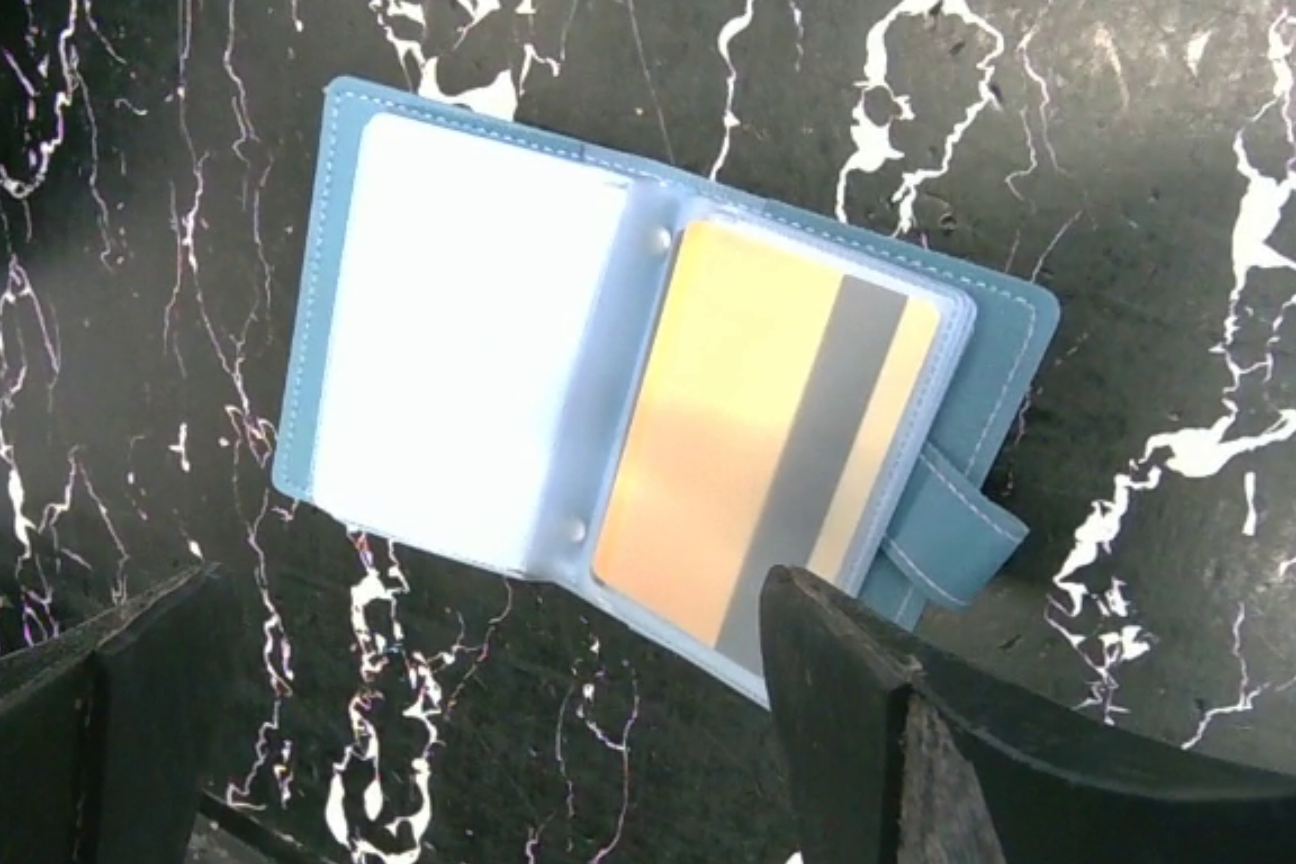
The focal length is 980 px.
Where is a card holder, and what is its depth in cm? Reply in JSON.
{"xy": [493, 325], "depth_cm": 21.4}
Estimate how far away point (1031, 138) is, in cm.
17.3
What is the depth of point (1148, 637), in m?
0.18
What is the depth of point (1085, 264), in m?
0.17
